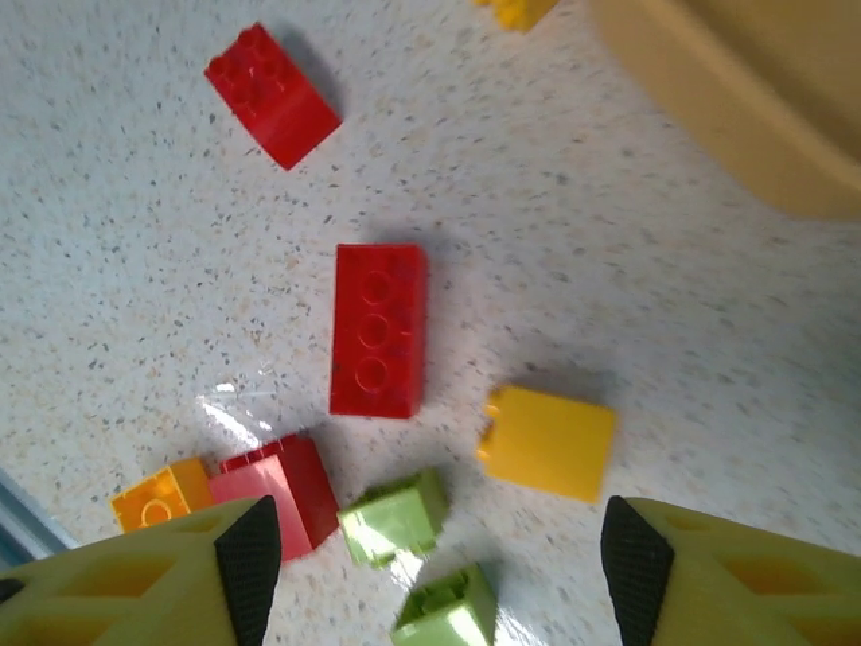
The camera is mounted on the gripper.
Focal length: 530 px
- If an outpainting tool extended the scene outward past the green brick near [452, 611], away from the longer red lego near [285, 470], which border would grow, right or left?
- right
- After rotating the photo 90 degrees clockwise, is the longer red lego near [285, 470] lower or higher than the green brick near [452, 611]?
- higher
